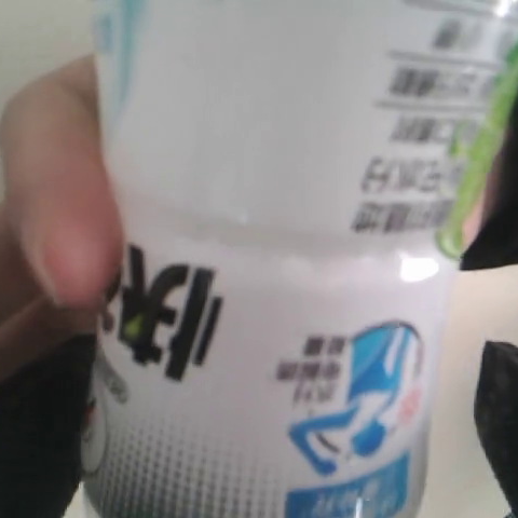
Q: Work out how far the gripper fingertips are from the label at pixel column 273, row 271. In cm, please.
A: approx 5.6cm
